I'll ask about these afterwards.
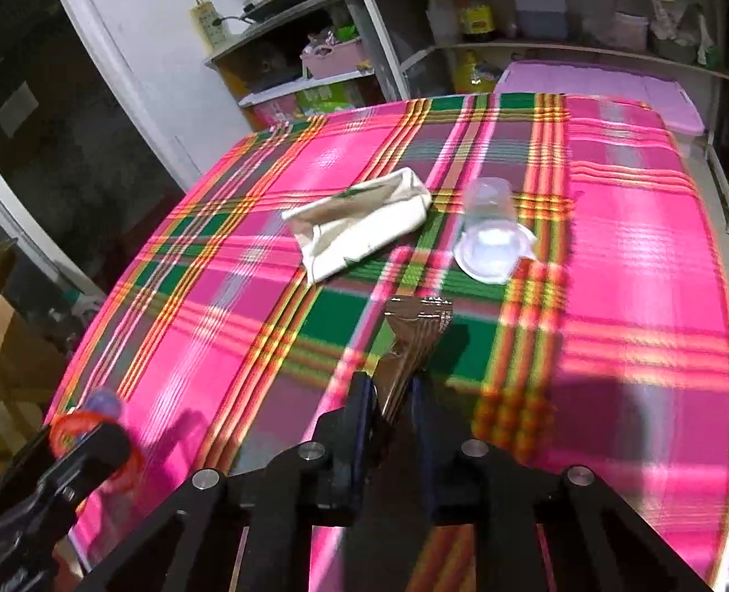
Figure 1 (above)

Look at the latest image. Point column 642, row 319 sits 126 mm from the camera.
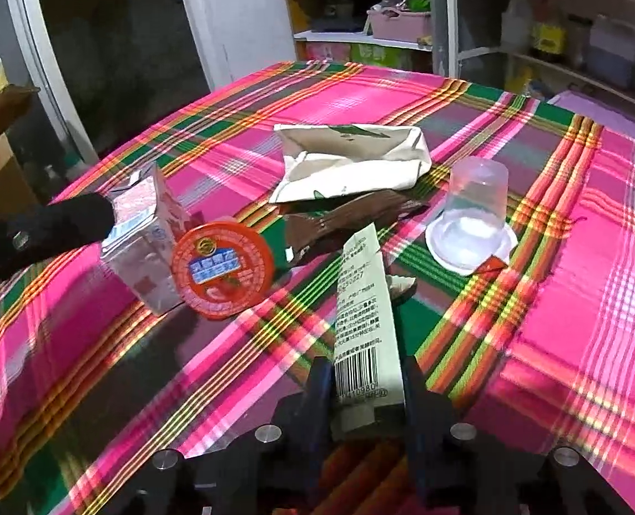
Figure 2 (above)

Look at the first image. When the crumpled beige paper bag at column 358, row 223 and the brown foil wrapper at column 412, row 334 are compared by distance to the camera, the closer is the brown foil wrapper.
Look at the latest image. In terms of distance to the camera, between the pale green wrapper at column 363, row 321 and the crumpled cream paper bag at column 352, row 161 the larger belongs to the crumpled cream paper bag.
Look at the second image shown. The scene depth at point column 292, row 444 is 75 mm.
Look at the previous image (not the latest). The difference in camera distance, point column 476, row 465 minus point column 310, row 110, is -1075 mm.
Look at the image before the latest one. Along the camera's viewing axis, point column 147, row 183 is 2492 mm out.
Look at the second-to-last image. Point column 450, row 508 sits 63 mm from the camera.
